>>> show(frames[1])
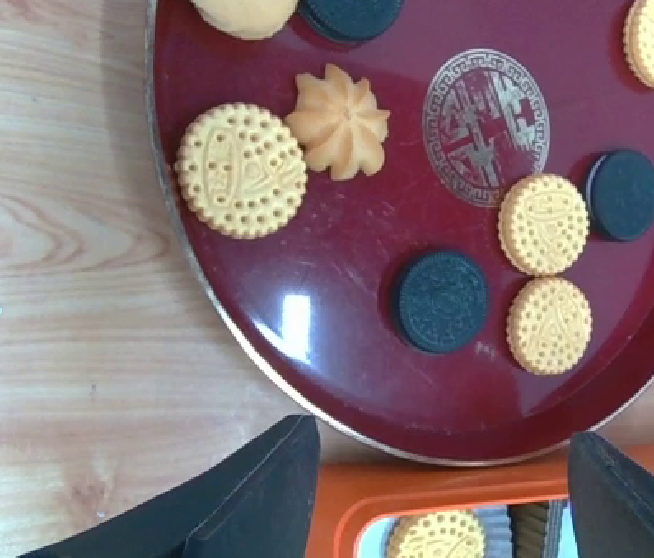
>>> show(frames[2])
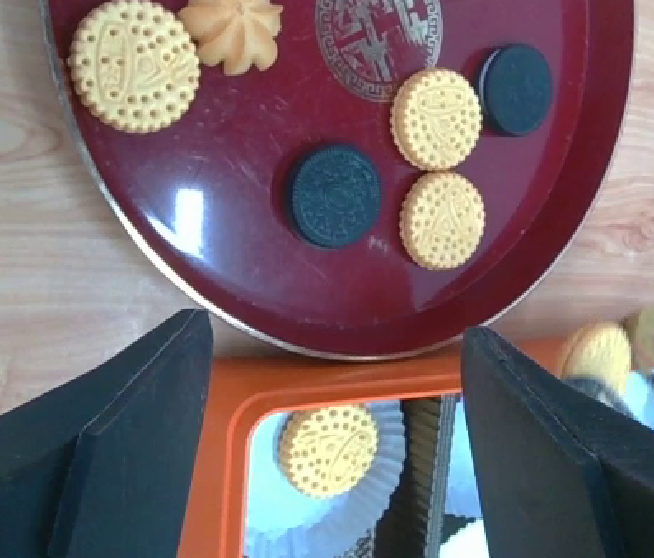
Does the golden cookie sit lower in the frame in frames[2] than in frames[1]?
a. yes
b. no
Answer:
b. no
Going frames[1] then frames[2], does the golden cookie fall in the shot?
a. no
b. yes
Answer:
a. no
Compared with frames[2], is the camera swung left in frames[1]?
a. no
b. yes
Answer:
b. yes
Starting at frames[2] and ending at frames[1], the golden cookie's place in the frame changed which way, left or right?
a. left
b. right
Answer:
b. right
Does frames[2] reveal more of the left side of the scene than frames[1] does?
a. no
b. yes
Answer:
a. no
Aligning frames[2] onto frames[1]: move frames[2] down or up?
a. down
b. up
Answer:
a. down
